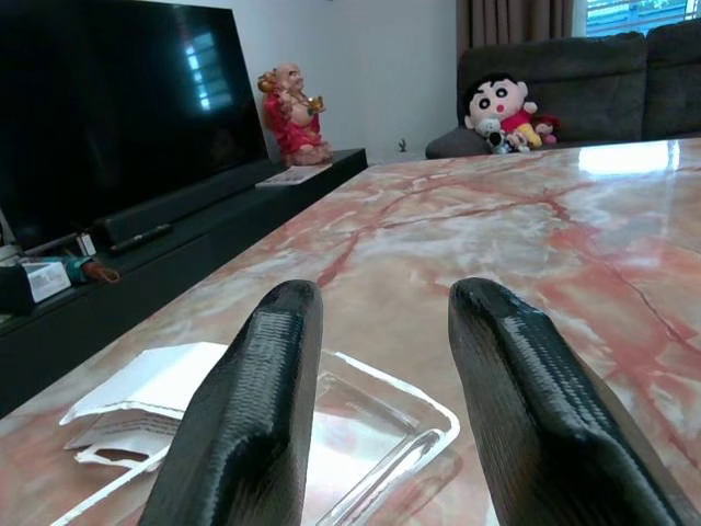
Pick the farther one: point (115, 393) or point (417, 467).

Point (115, 393)

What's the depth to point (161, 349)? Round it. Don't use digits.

Thirty-four centimetres

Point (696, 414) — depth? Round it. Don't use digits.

Twenty-one centimetres

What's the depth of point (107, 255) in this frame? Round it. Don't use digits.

One hundred sixteen centimetres

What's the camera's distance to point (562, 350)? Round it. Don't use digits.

Seven centimetres

